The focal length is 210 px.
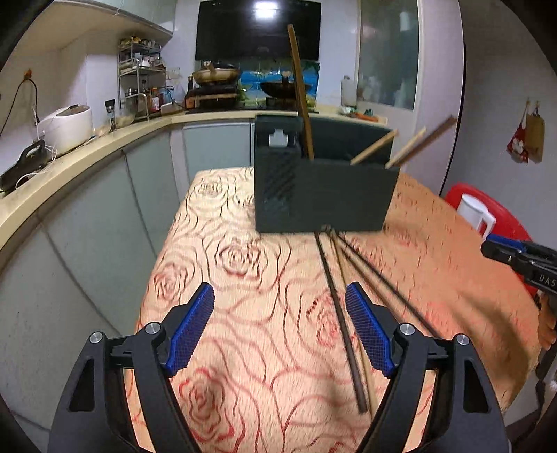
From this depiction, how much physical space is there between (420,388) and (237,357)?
163 millimetres

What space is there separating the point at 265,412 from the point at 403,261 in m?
0.268

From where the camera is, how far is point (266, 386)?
14.6cm

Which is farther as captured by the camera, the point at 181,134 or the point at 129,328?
the point at 181,134

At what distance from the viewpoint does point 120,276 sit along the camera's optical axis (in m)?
0.594

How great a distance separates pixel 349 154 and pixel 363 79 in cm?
144.5

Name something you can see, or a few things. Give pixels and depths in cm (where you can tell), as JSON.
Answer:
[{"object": "rose-patterned tablecloth", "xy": [244, 279], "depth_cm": 24.7}, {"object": "dark green utensil holder", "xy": [324, 195], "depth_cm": 28.7}, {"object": "kitchen counter", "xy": [87, 164]}, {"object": "rice cooker", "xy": [66, 127]}]

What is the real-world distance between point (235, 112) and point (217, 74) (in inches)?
12.80

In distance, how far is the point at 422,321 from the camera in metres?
0.190

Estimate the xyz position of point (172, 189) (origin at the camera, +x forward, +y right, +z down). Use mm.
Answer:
(1096, -599, -239)

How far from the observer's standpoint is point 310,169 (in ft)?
0.859

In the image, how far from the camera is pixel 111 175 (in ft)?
1.761

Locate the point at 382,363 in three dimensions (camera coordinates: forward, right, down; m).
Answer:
(0.062, 0.039, 0.049)

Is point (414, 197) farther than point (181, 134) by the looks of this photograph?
No

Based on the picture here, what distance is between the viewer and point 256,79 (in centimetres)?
128.7

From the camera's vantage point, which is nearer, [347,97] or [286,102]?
[286,102]

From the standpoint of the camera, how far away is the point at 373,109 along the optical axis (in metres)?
1.137

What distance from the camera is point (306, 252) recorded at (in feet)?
0.949
